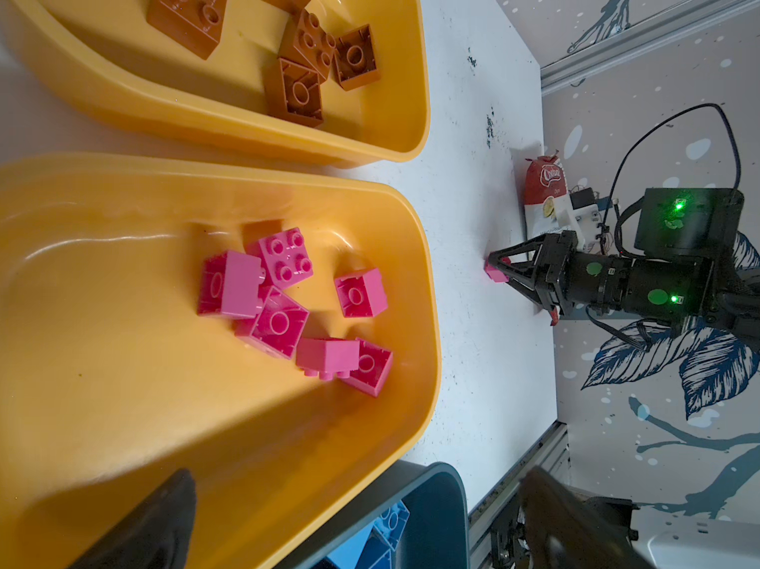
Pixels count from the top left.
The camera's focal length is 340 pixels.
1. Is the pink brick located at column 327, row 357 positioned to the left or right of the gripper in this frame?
Left
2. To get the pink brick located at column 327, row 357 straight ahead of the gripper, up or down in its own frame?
Down
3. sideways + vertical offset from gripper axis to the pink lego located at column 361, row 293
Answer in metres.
Right by 0.003 meters, down by 0.028 meters
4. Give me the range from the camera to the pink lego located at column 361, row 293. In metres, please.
About 0.255 meters
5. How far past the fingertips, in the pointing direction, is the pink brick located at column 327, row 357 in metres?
About 0.113 meters
